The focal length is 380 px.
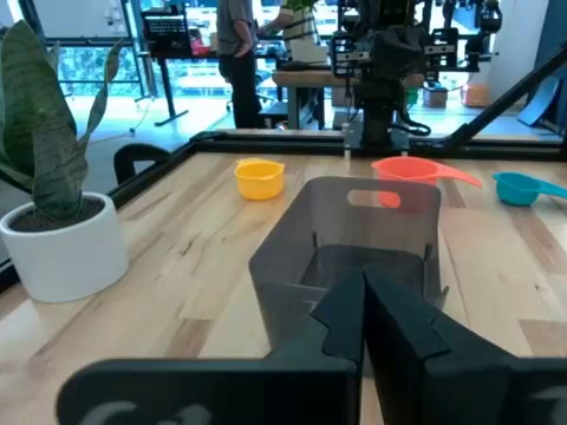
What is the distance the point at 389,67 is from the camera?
20.44 inches

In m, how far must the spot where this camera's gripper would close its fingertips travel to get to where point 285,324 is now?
0.173

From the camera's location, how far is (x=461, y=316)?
1.062 ft

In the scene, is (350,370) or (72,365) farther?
(72,365)

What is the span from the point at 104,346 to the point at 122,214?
272mm

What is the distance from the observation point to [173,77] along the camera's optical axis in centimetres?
432.4

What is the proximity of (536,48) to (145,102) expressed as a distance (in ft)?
13.539

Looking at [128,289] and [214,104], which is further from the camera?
[214,104]

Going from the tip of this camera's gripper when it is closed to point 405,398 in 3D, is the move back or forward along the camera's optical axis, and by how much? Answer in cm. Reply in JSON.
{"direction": "back", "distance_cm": 4.3}

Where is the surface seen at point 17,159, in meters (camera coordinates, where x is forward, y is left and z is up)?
(0.335, 0.216, 0.043)

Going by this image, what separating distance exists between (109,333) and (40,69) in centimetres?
21.4

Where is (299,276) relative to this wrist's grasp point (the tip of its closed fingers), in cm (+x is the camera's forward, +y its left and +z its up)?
(28.4, 0.5, -4.6)

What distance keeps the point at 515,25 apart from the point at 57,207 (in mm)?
4369

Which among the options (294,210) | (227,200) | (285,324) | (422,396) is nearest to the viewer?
(422,396)

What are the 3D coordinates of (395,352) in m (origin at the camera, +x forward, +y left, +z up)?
(0.070, -0.021, -0.026)

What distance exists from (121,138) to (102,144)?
18.0 cm

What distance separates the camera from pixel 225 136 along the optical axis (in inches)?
33.47

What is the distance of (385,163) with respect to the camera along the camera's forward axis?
0.537 metres

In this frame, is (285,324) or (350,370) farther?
(285,324)

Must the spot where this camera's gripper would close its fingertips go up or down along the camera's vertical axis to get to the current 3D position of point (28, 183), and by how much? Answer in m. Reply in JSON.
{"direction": "up", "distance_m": 0.045}

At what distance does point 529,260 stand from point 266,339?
30.0 cm

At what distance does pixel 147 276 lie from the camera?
42.1 cm

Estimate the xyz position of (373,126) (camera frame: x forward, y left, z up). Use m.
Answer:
(0.717, -0.173, 0.163)

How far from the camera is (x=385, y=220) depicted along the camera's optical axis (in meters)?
0.420

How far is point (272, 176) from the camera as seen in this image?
56.6 centimetres

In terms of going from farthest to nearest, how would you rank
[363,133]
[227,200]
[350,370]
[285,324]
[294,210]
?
[363,133] > [227,200] > [294,210] > [285,324] > [350,370]

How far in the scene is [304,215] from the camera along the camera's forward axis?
40.9cm
